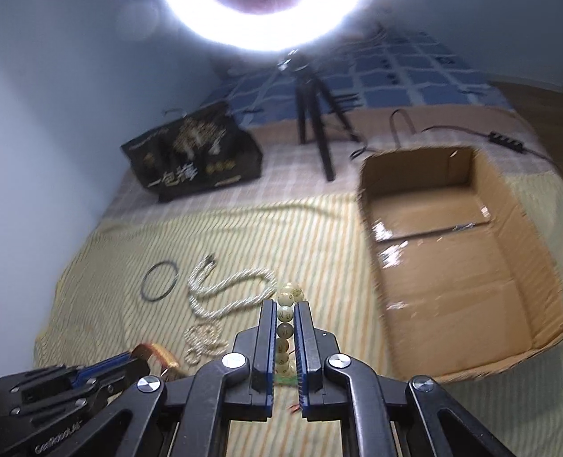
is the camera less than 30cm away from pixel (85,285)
Nope
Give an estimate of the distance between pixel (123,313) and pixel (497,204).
52.7cm
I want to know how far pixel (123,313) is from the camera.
35.1cm
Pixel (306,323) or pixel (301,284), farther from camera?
Pixel (301,284)
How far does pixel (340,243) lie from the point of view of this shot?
32.5cm
